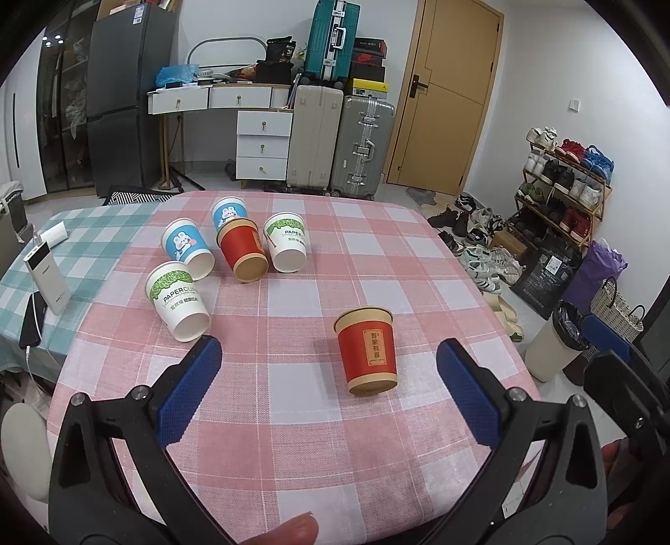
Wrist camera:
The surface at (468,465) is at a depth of 0.7 ft.
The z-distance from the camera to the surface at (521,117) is 6.0 ft.
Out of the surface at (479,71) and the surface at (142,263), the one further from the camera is the surface at (479,71).
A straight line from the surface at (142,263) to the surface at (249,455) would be 1.2 ft long.
